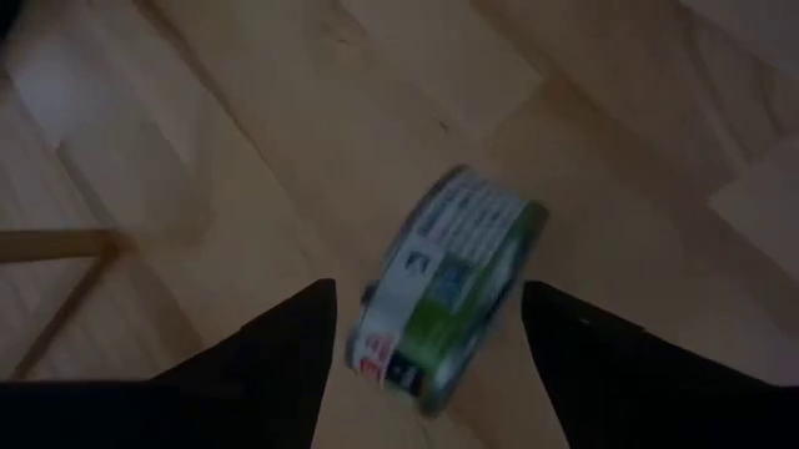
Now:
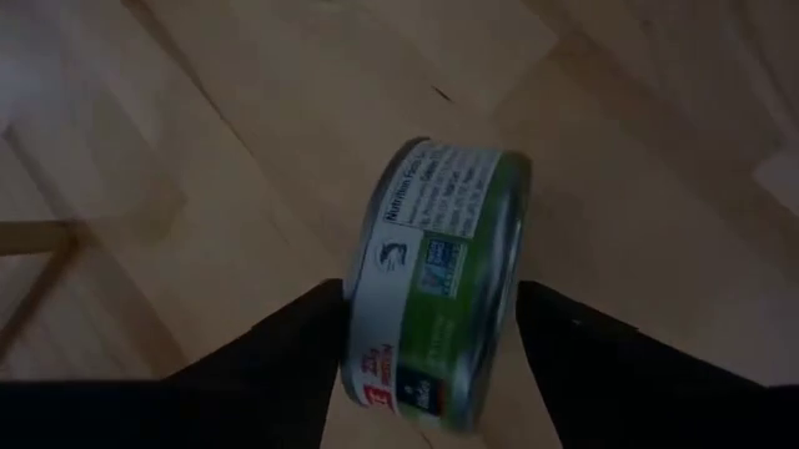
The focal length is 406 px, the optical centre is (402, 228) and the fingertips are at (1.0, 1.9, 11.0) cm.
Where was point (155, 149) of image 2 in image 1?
[189, 169]
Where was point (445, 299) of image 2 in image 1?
[449, 309]
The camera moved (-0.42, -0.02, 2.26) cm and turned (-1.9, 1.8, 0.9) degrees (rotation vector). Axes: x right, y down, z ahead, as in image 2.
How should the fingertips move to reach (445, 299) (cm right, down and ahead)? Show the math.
In image 1: (449, 309)
Lens distortion: small
Corrected for the turn = (449, 309) rotated by (1.9, -1.8, -0.9) degrees = (437, 294)
Parallax in x = 437 - 445 = -8 px, too small to triangulate
Depth by eye ≈ 8.4 cm
Right of the camera = (x - centre x) · depth / focal length = (445 - 402) · 8.4 / 406 = 0.9 cm
Down from the camera = (y - centre y) · depth / focal length = (299 - 228) · 8.4 / 406 = 1.5 cm
Offset = (right, down, depth) - fingertips = (0.9, 1.5, 8.4) - (1.0, 1.9, 11.0) = (-0.1, -0.4, -2.6) cm
Would closing now pinch that exact spot? maybe
